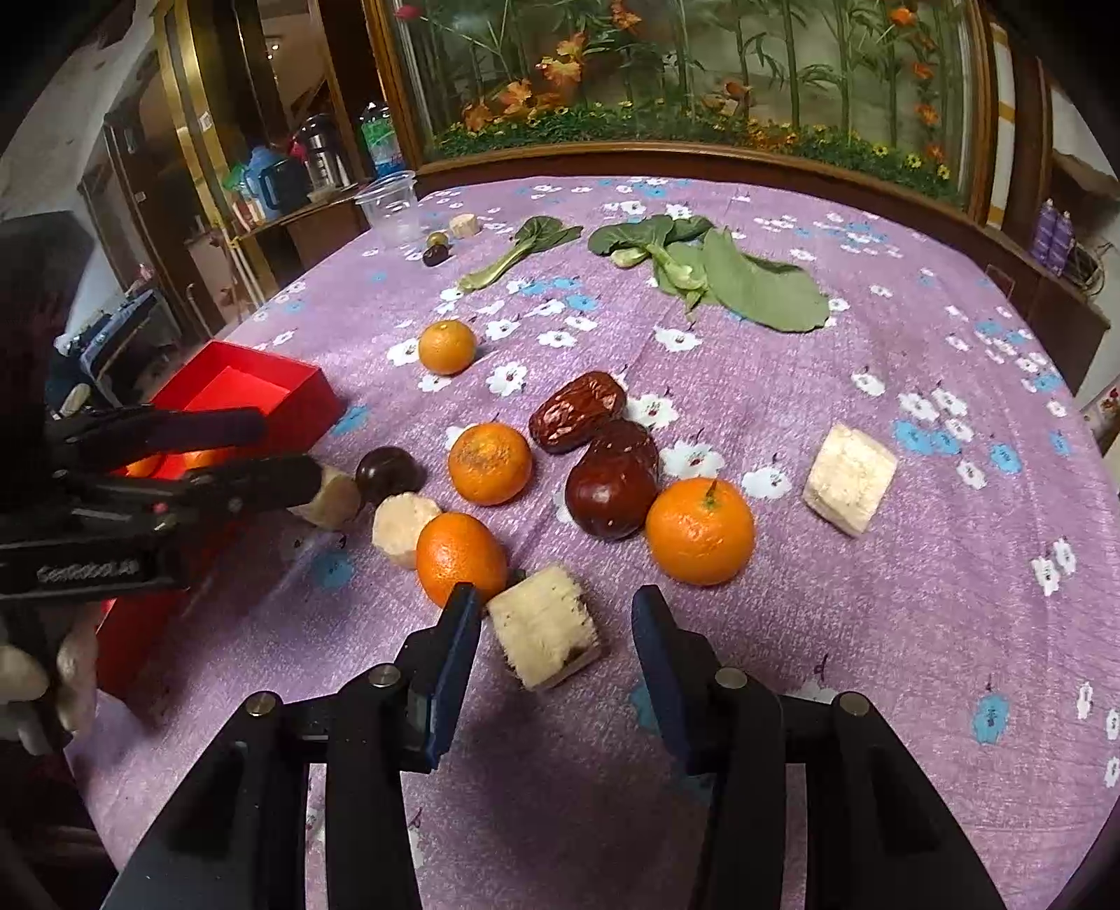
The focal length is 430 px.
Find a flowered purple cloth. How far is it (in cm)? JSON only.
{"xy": [573, 769], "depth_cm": 10.8}
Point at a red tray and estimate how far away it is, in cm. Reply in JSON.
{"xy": [297, 402], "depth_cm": 20.3}
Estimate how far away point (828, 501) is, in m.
0.14
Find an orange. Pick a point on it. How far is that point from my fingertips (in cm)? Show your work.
Where the fingertips would meet: pixel (557, 601), depth ≈ 12.9 cm
Orange: pixel (698, 526), depth ≈ 12.5 cm
Ahead = object depth - fingertip depth = 12.5 - 12.9 = -0.4 cm
Right of the fingertips ≈ 4.3 cm
Down from the fingertips ≈ -2.3 cm
Straight-line distance = √(ahead² + right² + down²) = √((-0.4)² + 4.3² + (-2.3)²) = 4.9 cm
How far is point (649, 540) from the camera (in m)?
0.14
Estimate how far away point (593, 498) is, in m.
0.14
